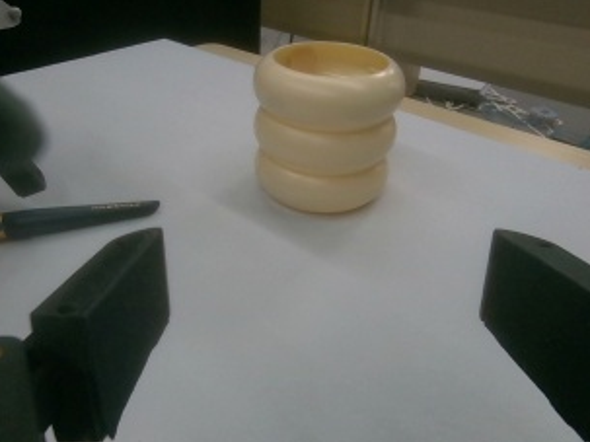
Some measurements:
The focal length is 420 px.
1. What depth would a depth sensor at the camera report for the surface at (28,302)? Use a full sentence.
Looking through the camera, the surface at (28,302) is about 23.4 centimetres away.
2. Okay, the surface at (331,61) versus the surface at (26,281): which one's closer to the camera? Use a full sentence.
Of the surface at (331,61) and the surface at (26,281), the one in front from the camera's view is the surface at (26,281).
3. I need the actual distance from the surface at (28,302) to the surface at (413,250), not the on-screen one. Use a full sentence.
In the real scene, the surface at (28,302) and the surface at (413,250) are separated by 23.7 centimetres, point to point.
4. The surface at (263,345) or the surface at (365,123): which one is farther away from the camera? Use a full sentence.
Between the surface at (365,123) and the surface at (263,345), the one that lies farther from the camera is the surface at (365,123).
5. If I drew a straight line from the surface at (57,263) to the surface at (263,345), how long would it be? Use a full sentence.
As the crow flies, the surface at (57,263) to the surface at (263,345) is 14.3 centimetres.
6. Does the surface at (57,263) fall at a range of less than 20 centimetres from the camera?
no
